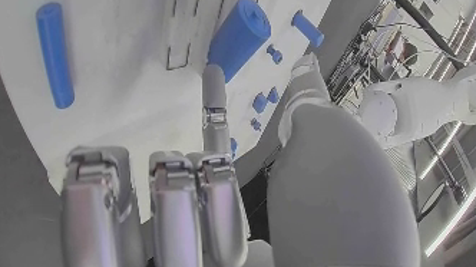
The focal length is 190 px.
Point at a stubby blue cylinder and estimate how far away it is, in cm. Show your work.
Pixel: (245, 29)
Edges: (222, 25), (252, 53)
Span in the image = sqrt((252 - 222)**2 + (53 - 25)**2) = 41 px
True span ~ 3.0 cm
Distance = focal length * true span / span in the image = 190 * 3.0 / 41 = 13.9 cm
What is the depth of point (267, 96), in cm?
34.1
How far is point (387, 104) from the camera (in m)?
0.31
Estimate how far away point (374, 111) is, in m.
0.32
